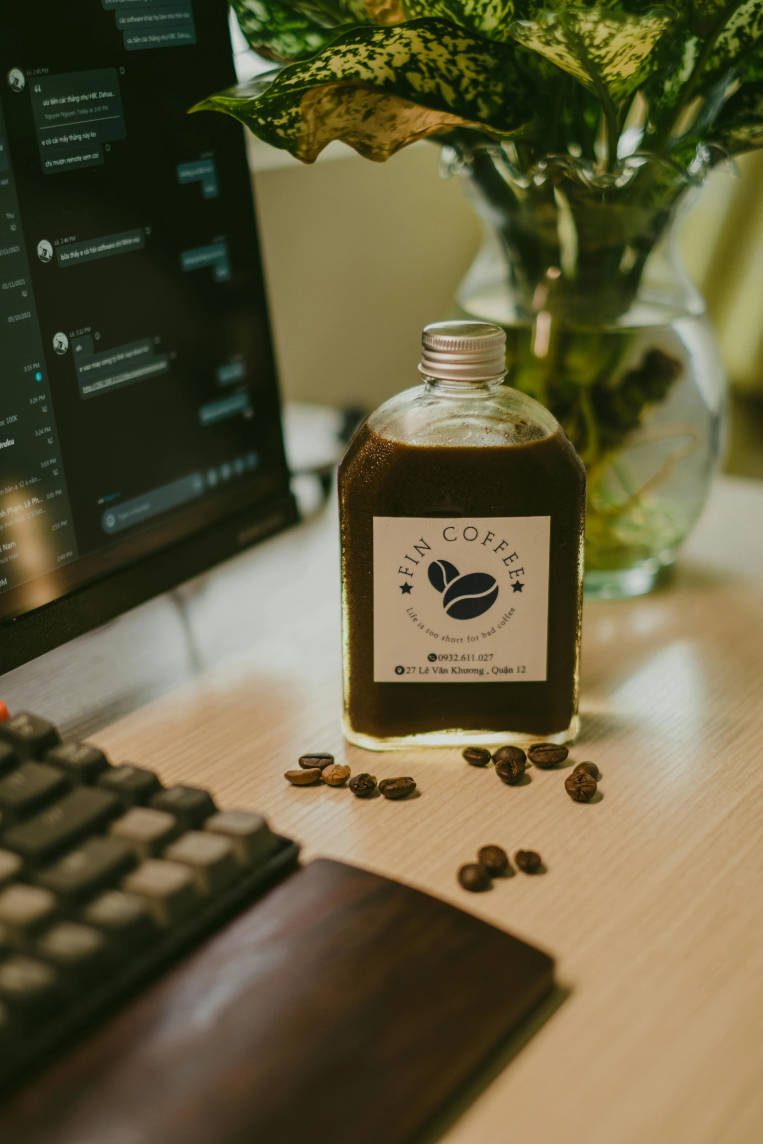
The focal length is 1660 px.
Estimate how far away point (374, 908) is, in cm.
47.3
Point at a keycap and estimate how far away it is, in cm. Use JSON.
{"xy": [88, 868], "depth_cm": 45.4}
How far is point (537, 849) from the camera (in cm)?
52.7
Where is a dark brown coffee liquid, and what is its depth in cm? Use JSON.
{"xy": [455, 498], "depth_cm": 53.8}
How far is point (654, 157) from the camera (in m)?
0.592
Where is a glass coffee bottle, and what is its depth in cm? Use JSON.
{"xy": [462, 558], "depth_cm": 54.5}
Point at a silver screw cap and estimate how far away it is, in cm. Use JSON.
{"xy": [462, 351], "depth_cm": 52.8}
